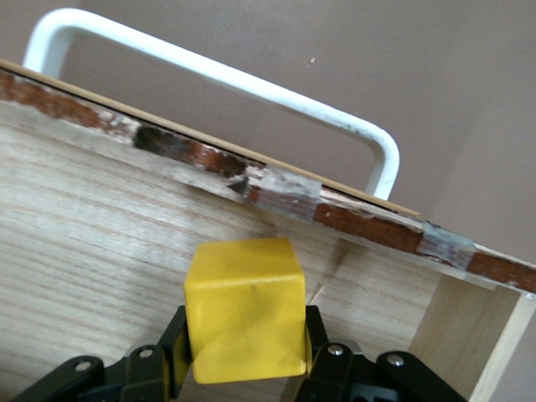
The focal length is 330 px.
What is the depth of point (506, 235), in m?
0.32
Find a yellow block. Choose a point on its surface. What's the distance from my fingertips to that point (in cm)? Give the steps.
Where the fingertips would meet: at (248, 320), depth ≈ 16.4 cm
Yellow block: at (244, 286), depth ≈ 12.9 cm
Ahead = object depth - fingertip depth = 12.9 - 16.4 = -3.5 cm
Right of the fingertips ≈ 0.1 cm
Down from the fingertips ≈ -2.6 cm
Total distance = sqrt(ahead^2 + right^2 + down^2) = sqrt((-3.5)^2 + 0.1^2 + (-2.6)^2) = 4.4 cm
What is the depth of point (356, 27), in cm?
27.3
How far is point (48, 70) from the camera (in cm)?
13.4
